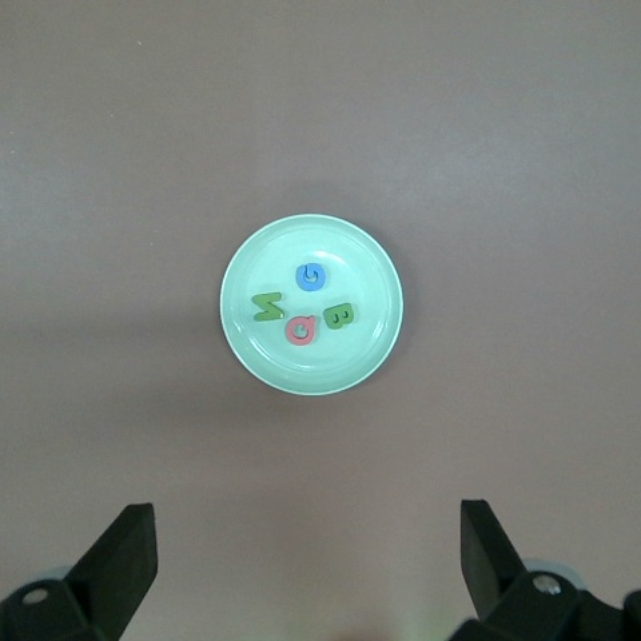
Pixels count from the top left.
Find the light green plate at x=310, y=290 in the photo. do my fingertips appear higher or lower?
lower
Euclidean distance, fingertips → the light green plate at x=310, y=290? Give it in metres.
0.429
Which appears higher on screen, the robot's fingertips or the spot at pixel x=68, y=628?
the robot's fingertips
